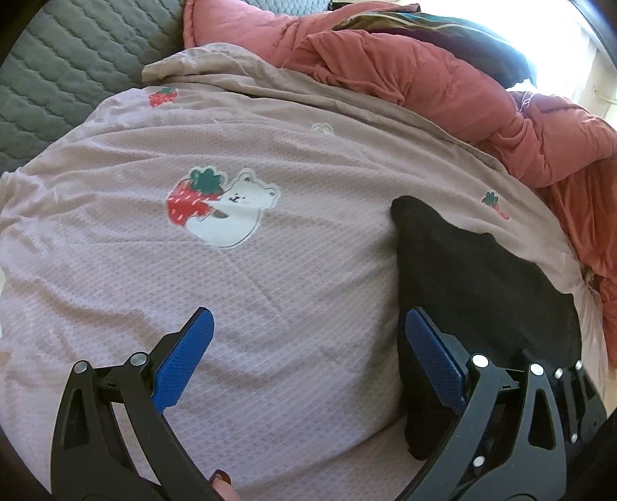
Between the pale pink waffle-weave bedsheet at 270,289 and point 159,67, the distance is 441 mm.
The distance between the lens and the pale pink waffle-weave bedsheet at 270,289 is 154 mm.
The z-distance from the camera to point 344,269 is 178 mm.
